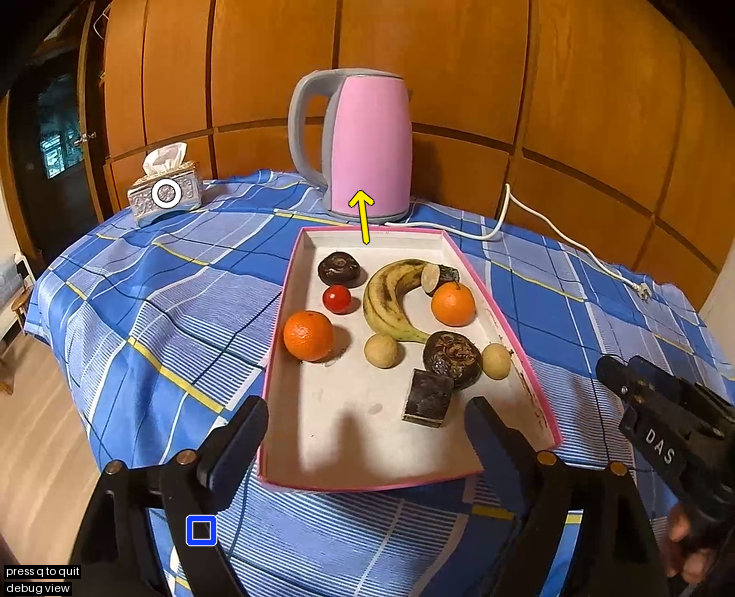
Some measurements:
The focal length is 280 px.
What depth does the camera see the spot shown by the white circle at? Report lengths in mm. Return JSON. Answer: {"value_mm": 437}
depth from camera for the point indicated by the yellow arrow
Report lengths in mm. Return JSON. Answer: {"value_mm": 383}
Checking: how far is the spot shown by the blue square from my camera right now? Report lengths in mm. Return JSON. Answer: {"value_mm": 42}
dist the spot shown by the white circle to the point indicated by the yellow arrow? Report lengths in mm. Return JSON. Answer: {"value_mm": 421}
